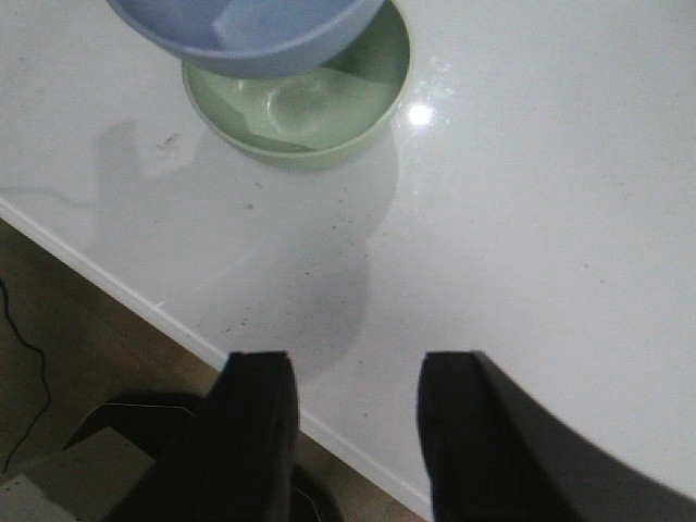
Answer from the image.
Query: depth check: the point at [288, 188] vs the point at [181, 56], which is farther
Reply in plain English.
Result: In this photo, of the point at [288, 188] and the point at [181, 56], the more distant one is the point at [288, 188].
Query: How much distance separates the camera from the blue bowl at [251, 30]? (Unit: centimeters) Reply in plain English.
Result: The camera is separated from the blue bowl at [251, 30] by 32.6 cm.
Query: In this picture, how far from the camera is the green bowl at [317, 109]? (Unit: centimeters) Reply in plain English.
Result: From where the picture was taken, the green bowl at [317, 109] is about 36.3 cm away.
